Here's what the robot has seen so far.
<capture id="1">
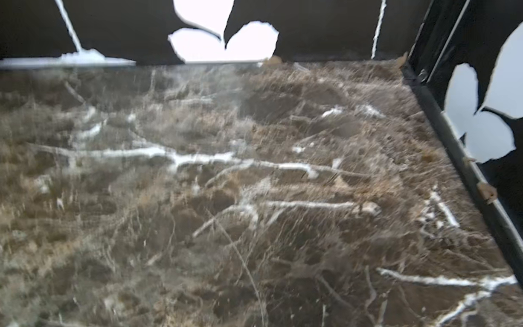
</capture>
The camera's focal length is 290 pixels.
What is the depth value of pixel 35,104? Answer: The estimated depth of pixel 35,104 from the camera is 34.1 cm.
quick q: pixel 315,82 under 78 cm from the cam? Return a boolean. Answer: true
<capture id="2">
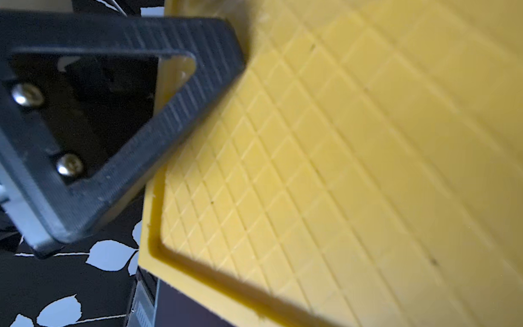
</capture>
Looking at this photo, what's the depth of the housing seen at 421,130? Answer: The range from the camera to the housing seen at 421,130 is 4.4 cm.
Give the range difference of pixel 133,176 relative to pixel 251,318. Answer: Pixel 133,176 sits deeper in the scene than pixel 251,318, by 2.7 cm.
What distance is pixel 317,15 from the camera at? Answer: From the viewpoint of this photo, pixel 317,15 is 6.7 cm away.
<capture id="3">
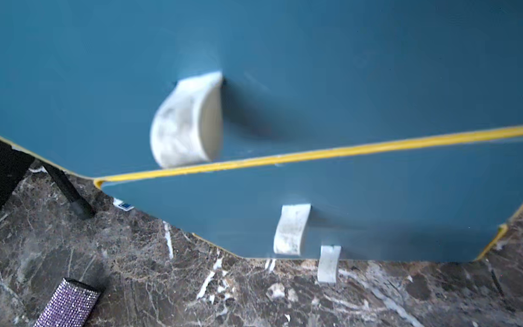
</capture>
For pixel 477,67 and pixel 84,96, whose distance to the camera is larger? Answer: Given pixel 477,67 and pixel 84,96, the farther one from the lens is pixel 84,96.
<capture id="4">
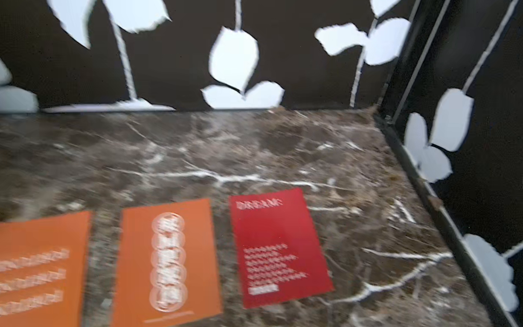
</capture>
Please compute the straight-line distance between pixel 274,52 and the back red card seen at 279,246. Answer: Measured in 3D, the distance from pixel 274,52 to the back red card seen at 279,246 is 29.2 cm.
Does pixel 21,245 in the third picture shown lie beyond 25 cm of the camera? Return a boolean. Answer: true
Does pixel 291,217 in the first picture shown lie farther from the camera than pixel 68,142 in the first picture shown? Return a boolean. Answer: false
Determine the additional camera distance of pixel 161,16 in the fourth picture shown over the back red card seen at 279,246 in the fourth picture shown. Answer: Along the depth axis, pixel 161,16 in the fourth picture shown lies beyond the back red card seen at 279,246 in the fourth picture shown by 9.4 cm.
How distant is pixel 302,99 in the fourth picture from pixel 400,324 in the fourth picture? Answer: Pixel 400,324 in the fourth picture and pixel 302,99 in the fourth picture sit about 38.0 cm from each other.
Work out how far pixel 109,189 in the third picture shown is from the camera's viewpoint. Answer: Pixel 109,189 in the third picture shown has a depth from the camera of 14.5 cm.
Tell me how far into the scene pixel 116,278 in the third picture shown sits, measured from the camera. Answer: The range from the camera to pixel 116,278 in the third picture shown is 31.8 cm.
